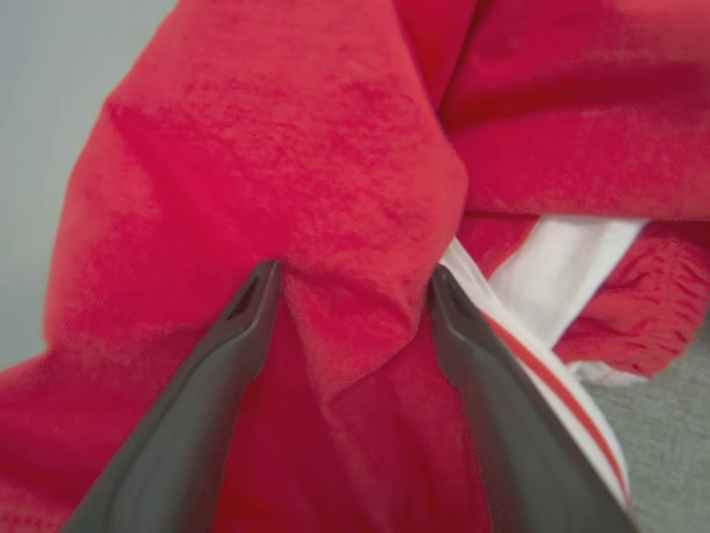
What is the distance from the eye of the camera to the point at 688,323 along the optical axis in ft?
0.262

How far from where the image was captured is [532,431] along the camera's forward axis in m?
0.063

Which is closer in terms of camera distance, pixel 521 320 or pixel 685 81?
pixel 685 81

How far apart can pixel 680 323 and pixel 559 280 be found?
2.6cm

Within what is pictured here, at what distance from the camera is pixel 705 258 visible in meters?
0.076

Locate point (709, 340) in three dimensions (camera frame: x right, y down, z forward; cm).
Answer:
(10.3, 2.1, 10.4)

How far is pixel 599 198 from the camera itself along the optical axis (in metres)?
0.076

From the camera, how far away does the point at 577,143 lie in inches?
3.07

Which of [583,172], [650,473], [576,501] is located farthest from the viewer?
[650,473]

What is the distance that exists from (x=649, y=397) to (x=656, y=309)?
0.041 meters

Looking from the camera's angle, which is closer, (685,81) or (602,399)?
(685,81)

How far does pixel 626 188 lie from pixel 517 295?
33 mm

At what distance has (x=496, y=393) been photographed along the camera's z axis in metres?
0.070

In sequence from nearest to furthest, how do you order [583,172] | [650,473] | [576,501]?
1. [576,501]
2. [583,172]
3. [650,473]

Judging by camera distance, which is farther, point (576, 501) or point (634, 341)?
point (634, 341)

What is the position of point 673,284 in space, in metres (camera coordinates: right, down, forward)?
(0.067, 0.004, 0.076)

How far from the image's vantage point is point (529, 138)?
8.4 cm

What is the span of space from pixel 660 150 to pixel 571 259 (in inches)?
1.08

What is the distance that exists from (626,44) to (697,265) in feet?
0.159

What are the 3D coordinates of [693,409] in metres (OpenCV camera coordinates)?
(0.094, 0.040, 0.100)

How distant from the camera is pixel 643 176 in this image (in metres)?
0.070

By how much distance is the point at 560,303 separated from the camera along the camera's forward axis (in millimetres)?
84

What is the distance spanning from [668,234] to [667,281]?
0.035 ft
